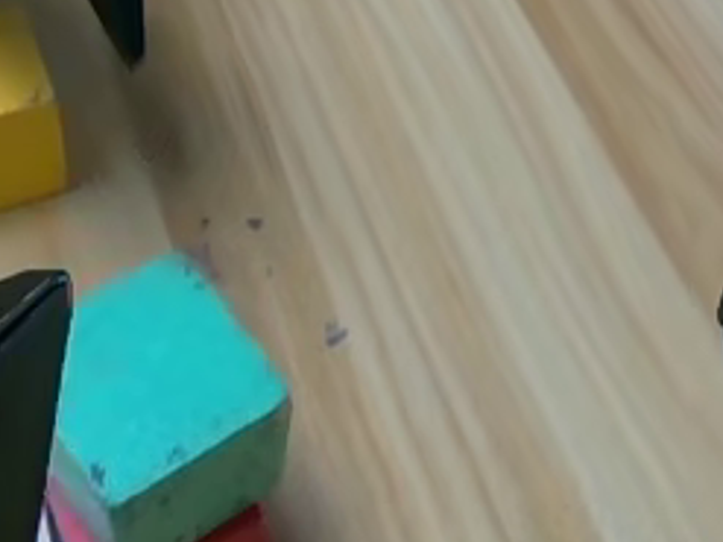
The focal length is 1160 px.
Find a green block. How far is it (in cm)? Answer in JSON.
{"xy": [177, 405], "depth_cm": 22.2}
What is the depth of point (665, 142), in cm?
35.7
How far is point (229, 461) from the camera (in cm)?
22.6
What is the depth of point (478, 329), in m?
0.316
